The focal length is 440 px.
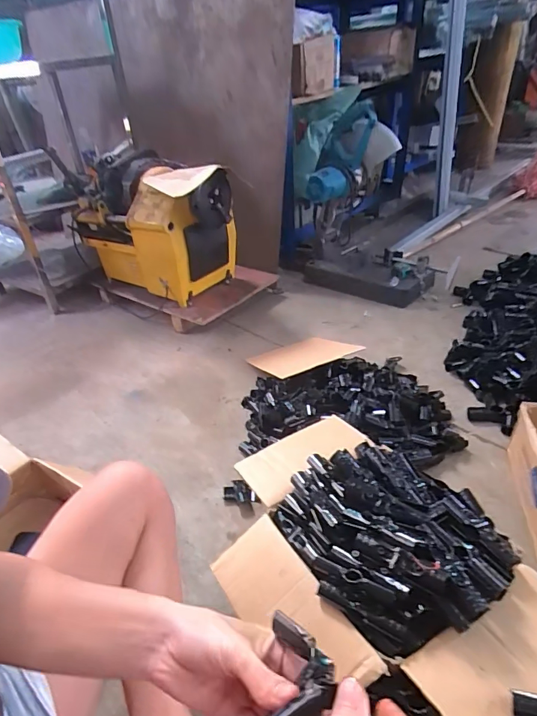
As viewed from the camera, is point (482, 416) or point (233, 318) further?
point (233, 318)

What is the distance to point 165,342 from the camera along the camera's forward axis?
152.8 centimetres

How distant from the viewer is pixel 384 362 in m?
1.336

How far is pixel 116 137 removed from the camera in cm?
212.9

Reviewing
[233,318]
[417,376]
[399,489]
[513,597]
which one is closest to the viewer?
[513,597]

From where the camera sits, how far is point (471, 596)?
0.564 metres

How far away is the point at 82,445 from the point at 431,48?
254.0cm

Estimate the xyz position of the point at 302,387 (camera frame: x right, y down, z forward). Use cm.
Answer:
(8.8, 8.3, 117.8)

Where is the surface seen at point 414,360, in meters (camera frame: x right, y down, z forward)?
(0.430, 0.014, 1.352)

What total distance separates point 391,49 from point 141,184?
1.157 meters

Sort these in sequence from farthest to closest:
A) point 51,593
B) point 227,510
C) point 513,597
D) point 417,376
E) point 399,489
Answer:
1. point 417,376
2. point 227,510
3. point 399,489
4. point 513,597
5. point 51,593

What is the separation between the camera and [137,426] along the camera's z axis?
3.921 feet

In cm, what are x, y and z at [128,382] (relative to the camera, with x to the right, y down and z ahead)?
(-43.5, 8.1, 135.7)

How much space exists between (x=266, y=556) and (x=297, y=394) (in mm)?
507

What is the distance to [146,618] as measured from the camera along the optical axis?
0.337 metres

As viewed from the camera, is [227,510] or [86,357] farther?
[86,357]

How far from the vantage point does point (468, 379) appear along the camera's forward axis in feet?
4.063

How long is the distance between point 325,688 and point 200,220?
1.356m

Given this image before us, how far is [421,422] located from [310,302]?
0.742m

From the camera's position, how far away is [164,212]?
1.428 metres

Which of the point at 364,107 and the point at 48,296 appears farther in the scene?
the point at 48,296

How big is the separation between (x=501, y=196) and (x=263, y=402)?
2.060m

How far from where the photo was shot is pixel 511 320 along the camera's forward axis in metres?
1.384
